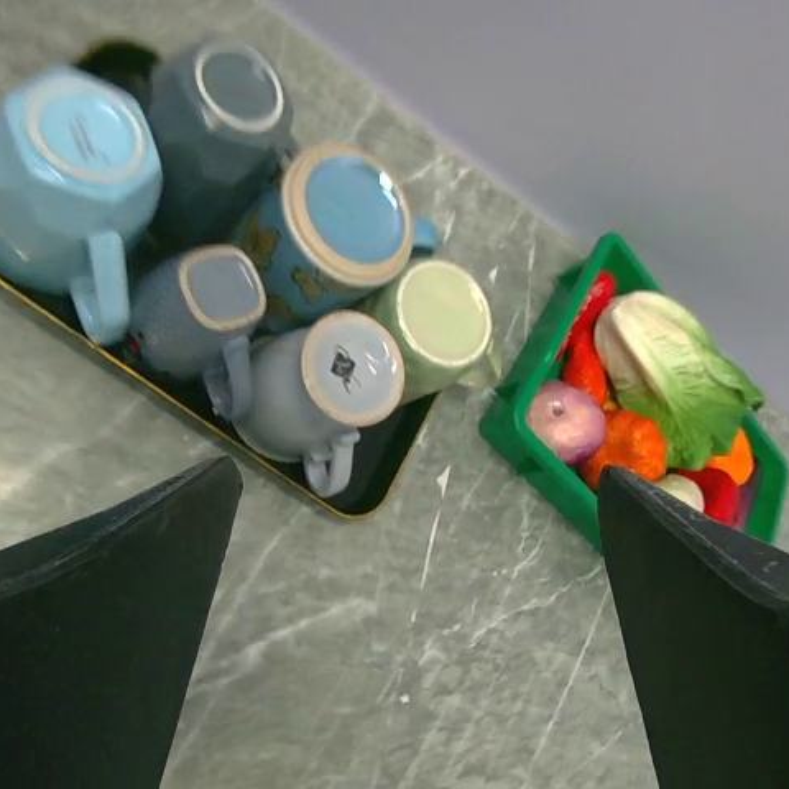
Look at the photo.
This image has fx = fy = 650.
Q1. Of the green mug seen at [433, 308] and the dark tray seen at [125, 64], which would the gripper's fingertips have to travel farther to reach?
A1. dark tray

Q2. Quick check: is the handle seen at [97, 291] left or right of the hand in the frame?
A2. left

Q3. Say the robot moves its gripper 11 cm forward in the direction it's pointing. Would the fingertips end up past where they'd be level with the handle seen at [97, 291]? Reply YES or NO.
A3. NO

